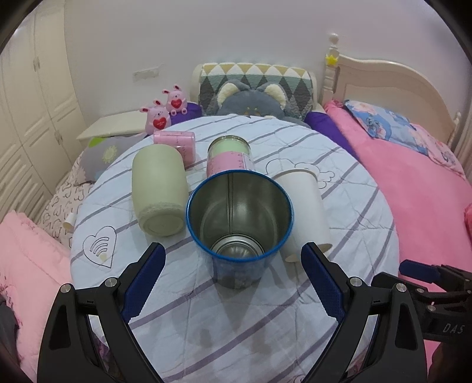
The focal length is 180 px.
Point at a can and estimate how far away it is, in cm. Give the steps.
Pixel: (230, 152)
Edge pixels: (207, 157), (250, 151)
Apparent size = √((250 - 207)² + (157 - 151)²) = 43 px
Actual size ≈ 5.9 cm
Depth = focal length · actual size / apparent size = 180 · 5.9 / 43 = 24.7 cm
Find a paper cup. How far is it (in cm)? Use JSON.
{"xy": [298, 184], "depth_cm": 18.3}
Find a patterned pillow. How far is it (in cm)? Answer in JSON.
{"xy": [295, 81], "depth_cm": 84.9}
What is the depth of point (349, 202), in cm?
24.2
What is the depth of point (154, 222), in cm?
18.6
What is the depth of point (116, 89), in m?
1.129
